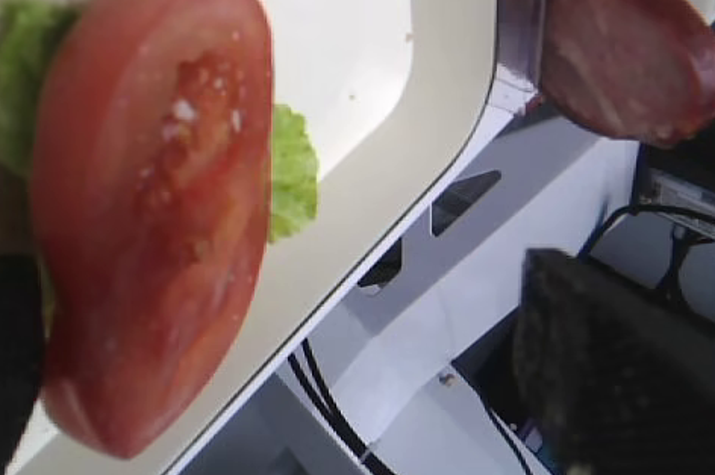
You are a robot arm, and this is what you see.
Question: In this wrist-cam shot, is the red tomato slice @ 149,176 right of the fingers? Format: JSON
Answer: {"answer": false}

